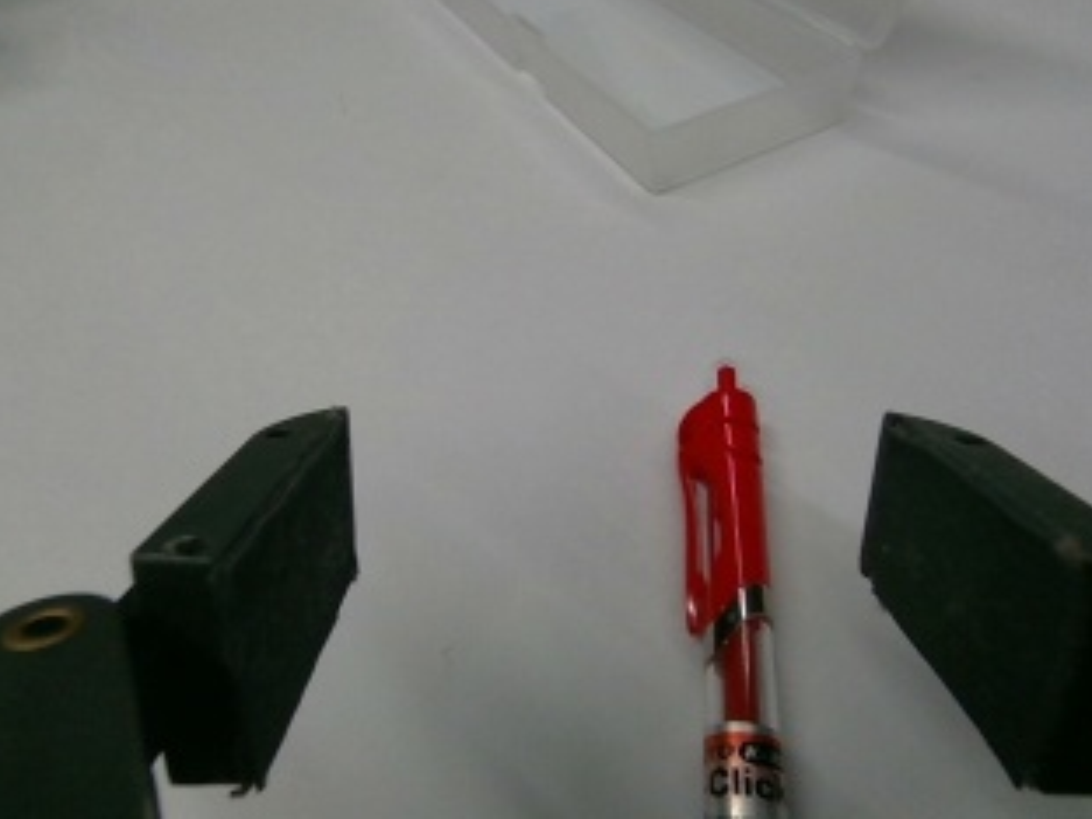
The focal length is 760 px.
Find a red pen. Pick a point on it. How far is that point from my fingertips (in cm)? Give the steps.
Where the fingertips would meet: pixel (594, 443), depth ≈ 11.2 cm
Red pen: pixel (729, 575), depth ≈ 13.1 cm
Ahead = object depth − fingertip depth = 13.1 − 11.2 = 1.9 cm
Right of the fingertips ≈ 2.5 cm
Down from the fingertips ≈ 2.4 cm
Straight-line distance = √(ahead² + right² + down²) = √(1.9² + 2.5² + 2.4²) = 4.0 cm
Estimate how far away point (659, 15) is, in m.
0.29
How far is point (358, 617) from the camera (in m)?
0.14
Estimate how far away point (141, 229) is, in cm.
23.8
